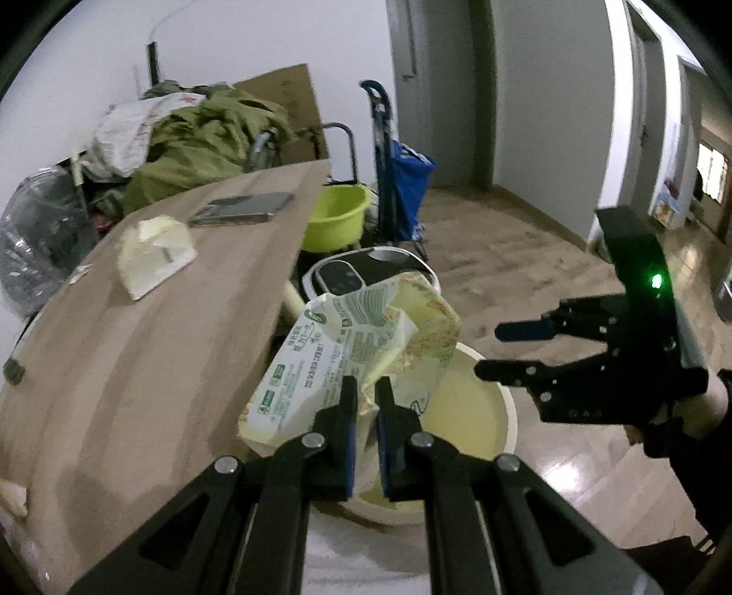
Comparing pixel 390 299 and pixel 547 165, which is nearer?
pixel 390 299

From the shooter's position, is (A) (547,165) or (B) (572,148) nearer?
(B) (572,148)

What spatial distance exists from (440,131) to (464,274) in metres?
1.50

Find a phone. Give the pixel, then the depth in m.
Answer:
[243, 208], 0.342 m

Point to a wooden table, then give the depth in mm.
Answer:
(137,348), 189 mm

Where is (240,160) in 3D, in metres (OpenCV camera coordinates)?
(-0.322, -0.398, 0.614)

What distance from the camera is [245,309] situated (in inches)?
8.31

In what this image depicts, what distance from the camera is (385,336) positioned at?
0.14m

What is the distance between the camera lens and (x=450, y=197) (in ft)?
7.06

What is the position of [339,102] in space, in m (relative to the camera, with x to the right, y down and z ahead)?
(-0.151, -1.376, 1.467)

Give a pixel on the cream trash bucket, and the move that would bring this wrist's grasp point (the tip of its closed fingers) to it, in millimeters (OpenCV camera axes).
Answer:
(471, 412), offset (141, 96, 196)

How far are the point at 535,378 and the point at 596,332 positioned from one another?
2.93 inches

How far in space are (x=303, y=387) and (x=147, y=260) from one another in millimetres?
238

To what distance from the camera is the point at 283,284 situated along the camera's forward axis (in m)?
0.24

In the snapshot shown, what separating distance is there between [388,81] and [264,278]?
1.99 metres

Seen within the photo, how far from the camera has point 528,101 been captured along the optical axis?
1.38 m

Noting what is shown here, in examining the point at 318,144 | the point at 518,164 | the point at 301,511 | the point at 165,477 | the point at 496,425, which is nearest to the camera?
the point at 301,511

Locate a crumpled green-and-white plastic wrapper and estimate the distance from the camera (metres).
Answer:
(348, 353), 0.150 metres

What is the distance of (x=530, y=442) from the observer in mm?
713

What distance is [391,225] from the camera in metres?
1.27

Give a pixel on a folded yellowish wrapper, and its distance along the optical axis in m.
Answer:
(153, 254), 0.235 m

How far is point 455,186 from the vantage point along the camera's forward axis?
7.712 ft
